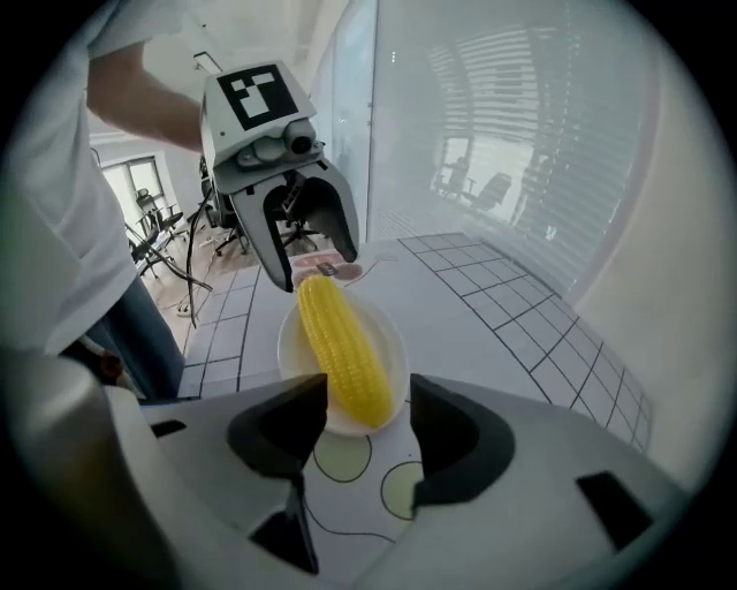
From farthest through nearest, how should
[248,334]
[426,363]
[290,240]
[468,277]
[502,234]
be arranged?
[290,240] → [502,234] → [468,277] → [248,334] → [426,363]

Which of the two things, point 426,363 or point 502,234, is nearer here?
point 426,363

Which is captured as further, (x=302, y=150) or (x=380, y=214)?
(x=380, y=214)

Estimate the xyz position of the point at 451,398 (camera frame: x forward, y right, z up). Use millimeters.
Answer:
(62, 35, -44)

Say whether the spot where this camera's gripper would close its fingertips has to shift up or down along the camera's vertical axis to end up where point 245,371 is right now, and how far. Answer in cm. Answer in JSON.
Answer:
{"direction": "down", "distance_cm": 3.2}

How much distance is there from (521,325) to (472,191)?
0.379 m

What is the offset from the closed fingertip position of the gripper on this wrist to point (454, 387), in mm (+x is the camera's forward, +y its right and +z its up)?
(-37, 47, 8)

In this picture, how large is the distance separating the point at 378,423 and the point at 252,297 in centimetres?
23.9

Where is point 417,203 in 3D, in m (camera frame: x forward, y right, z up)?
(0.620, 0.194, 0.345)

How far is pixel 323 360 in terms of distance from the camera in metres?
0.136

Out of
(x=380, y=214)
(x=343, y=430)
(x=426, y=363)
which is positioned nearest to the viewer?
(x=343, y=430)

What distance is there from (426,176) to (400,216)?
242mm

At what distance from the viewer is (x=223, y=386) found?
0.136 metres

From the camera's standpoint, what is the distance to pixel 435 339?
0.188 m

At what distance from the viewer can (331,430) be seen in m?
0.114

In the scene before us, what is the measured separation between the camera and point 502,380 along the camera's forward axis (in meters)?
0.145

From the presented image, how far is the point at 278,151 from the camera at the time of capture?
0.108 m

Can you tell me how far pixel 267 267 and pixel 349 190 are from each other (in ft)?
0.368

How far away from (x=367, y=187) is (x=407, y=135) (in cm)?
46.7

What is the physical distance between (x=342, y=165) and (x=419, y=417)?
5.830 feet

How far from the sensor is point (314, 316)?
0.524 ft

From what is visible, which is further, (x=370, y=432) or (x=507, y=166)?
(x=507, y=166)

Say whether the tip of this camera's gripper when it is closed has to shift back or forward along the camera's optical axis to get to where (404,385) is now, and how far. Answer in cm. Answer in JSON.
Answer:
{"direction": "forward", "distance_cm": 3.5}

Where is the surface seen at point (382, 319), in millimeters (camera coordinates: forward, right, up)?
(202, 18, -33)

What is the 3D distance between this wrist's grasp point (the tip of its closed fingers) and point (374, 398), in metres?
0.029

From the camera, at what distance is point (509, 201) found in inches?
12.05

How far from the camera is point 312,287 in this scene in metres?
0.179
